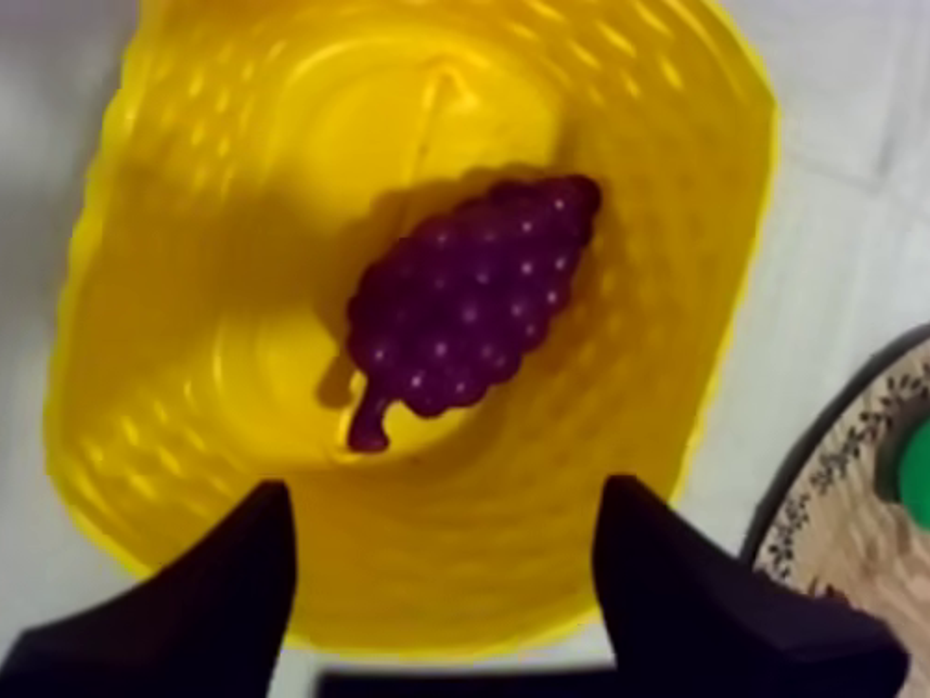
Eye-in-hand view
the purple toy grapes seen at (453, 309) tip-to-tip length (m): 0.116
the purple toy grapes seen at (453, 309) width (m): 0.064
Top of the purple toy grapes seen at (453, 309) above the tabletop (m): 0.052
